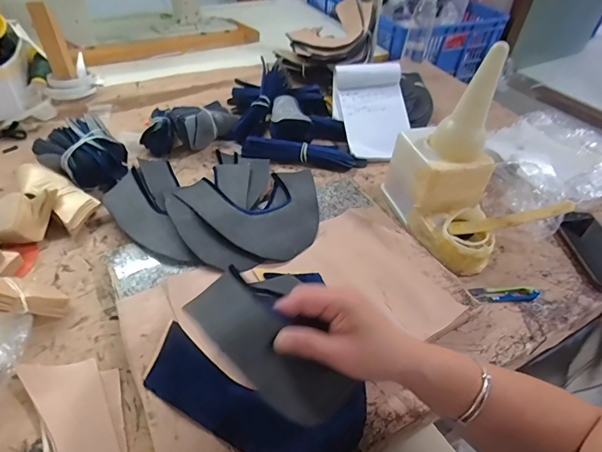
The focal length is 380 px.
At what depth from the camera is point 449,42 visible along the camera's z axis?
1122 millimetres

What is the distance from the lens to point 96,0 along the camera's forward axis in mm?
981

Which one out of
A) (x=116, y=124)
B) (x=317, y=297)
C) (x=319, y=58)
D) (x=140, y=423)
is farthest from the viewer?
(x=319, y=58)

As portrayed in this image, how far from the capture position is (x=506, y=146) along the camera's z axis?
2.439 ft

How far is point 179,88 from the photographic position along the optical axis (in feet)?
2.732

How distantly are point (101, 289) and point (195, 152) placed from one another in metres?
0.311

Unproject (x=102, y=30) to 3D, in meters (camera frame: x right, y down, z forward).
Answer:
(-0.528, -0.520, 1.025)

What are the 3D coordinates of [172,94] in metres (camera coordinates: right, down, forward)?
(-0.277, -0.283, 0.827)

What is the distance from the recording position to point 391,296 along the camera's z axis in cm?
48.2

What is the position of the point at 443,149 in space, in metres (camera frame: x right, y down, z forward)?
(0.200, -0.107, 0.541)

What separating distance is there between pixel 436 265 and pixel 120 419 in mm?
417

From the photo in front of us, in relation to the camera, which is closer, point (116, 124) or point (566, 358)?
point (566, 358)

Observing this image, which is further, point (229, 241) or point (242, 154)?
point (242, 154)

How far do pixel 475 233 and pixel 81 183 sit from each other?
0.610 m

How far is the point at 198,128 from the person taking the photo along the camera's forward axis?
2.204 ft

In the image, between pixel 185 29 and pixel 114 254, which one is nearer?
pixel 114 254

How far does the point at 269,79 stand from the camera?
0.776 meters

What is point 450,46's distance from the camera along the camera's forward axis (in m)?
1.135

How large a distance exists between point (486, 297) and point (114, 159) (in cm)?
59.0

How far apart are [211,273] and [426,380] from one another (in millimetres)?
278

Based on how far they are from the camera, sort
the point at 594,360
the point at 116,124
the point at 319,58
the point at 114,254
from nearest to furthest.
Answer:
1. the point at 114,254
2. the point at 594,360
3. the point at 116,124
4. the point at 319,58

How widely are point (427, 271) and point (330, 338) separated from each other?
0.834ft

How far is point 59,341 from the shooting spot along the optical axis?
43.8 cm
